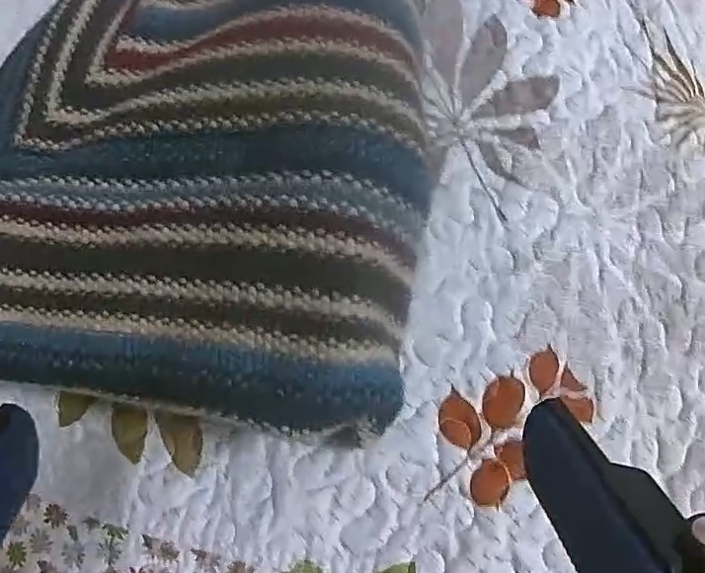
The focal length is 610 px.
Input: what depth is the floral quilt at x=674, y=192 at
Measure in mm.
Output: Depth: 321mm.
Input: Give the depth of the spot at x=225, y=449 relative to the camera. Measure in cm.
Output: It's roughly 27.9cm from the lens.
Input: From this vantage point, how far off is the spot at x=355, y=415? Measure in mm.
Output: The spot at x=355, y=415 sits about 231mm away.
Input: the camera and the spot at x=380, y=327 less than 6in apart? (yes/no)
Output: no
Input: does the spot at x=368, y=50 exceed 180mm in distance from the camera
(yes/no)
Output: yes
